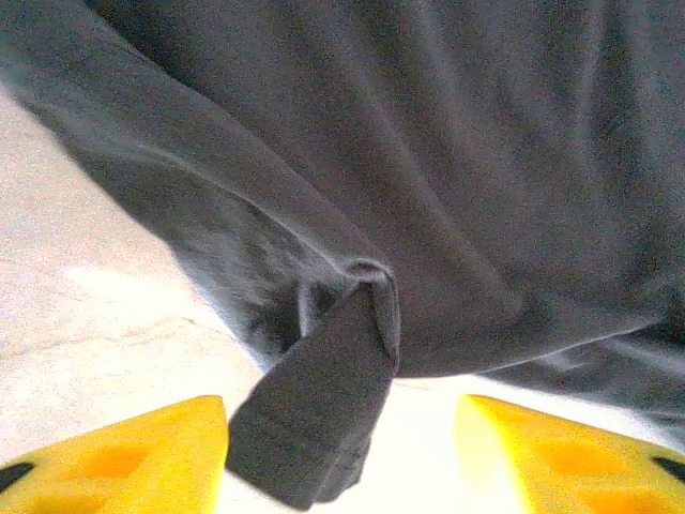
What's the depth of the point at (x=79, y=161) in this frame? Answer in m. Use a full sentence.
Seen from the camera, the point at (x=79, y=161) lies at a depth of 0.16 meters.

Check: the shirt at (x=428, y=161) nearer than 0.4 meters to camera? Reply YES or NO.
YES

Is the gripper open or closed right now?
The gripper is open, with a wide gap between its two fingers.

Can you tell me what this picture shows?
A dark grey garment lies folded and wrinkled on a pale surface, with two yellow gripper fingers reaching in from the bottom corners.

What depth would a depth sensor at the camera report for the point at (x=21, y=229)? Answer in m. Use a full sentence.
From where the picture was taken, the point at (x=21, y=229) is about 0.17 meters away.

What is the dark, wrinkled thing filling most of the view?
It is a piece of dark grey fabric that looks like a garment, with a sleeve-like part sticking out.

